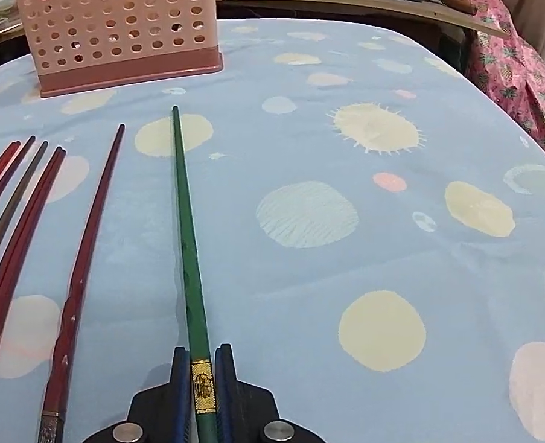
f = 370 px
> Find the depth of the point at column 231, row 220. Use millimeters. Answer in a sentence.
Seen from the camera, the point at column 231, row 220 lies at a depth of 177 millimeters.
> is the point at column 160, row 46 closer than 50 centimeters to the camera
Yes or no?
yes
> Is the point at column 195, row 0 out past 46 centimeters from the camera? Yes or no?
no
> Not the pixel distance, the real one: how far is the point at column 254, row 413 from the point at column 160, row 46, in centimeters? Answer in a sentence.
A string stretched from the point at column 254, row 413 to the point at column 160, row 46 would measure 31.9 centimeters.
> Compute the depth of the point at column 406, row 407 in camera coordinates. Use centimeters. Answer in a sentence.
The point at column 406, row 407 appears at a camera distance of 11.3 centimeters.
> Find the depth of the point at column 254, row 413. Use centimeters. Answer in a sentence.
Seen from the camera, the point at column 254, row 413 lies at a depth of 8.0 centimeters.
